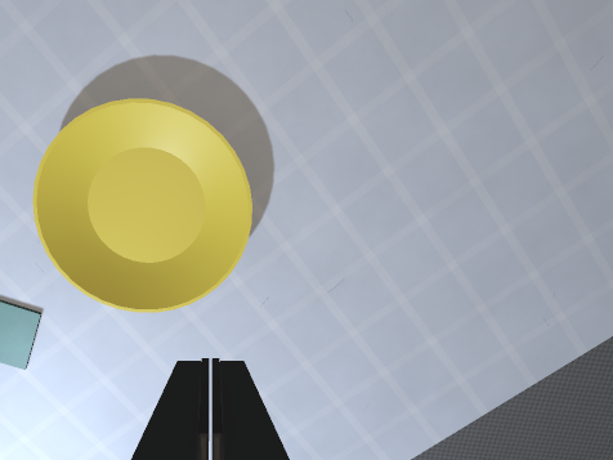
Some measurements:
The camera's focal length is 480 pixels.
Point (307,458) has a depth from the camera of 0.481 meters.
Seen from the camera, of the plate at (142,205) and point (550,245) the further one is point (550,245).
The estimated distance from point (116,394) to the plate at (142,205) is 0.188 meters.
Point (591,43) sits 0.423 meters from the camera.
